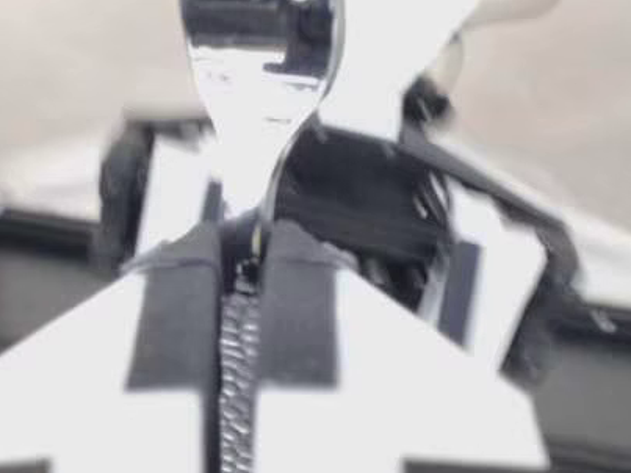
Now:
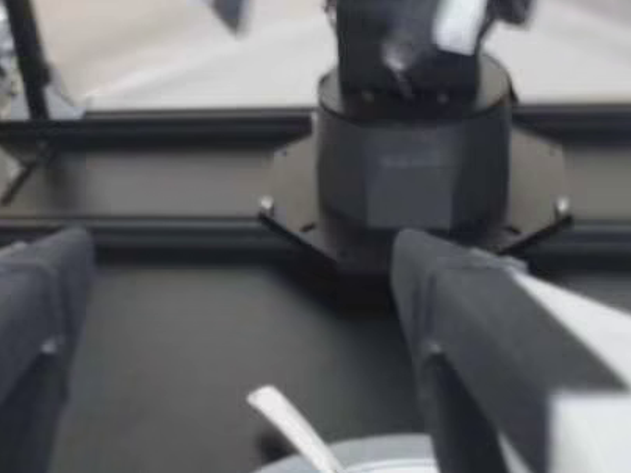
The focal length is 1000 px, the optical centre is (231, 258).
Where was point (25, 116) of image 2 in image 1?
out of view
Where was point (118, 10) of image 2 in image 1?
[52, 106]
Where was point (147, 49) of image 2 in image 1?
[77, 147]
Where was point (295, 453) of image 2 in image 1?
out of view
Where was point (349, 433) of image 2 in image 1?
out of view
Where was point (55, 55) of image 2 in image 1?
out of view
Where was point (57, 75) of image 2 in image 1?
out of view
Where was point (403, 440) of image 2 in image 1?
out of view
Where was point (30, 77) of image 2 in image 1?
out of view
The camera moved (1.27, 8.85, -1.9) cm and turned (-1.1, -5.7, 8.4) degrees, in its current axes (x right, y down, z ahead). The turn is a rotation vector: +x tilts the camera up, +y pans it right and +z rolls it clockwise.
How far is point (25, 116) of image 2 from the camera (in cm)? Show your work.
In image 1: out of view, so can't triangulate
Depth by eye: about 86.8 cm
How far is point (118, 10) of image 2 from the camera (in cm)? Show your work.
In image 1: (52, 106)
Lens distortion: small
Without the rotation = (52, 106) rotated by (1.1, 5.7, -8.4) degrees = (131, 109)
Shift in y = 109 - 10 = 99 px
Pixels from centre = 109 - 258 = -149 px
Depth = (focal length * move down - pixels from centre * move ahead) / shift = (1000 * 8.85 - (-149) * (-1.9)) / 99 = (8850 - 283.1) / 99 = 8566.9 / 99 = 86.5 cm
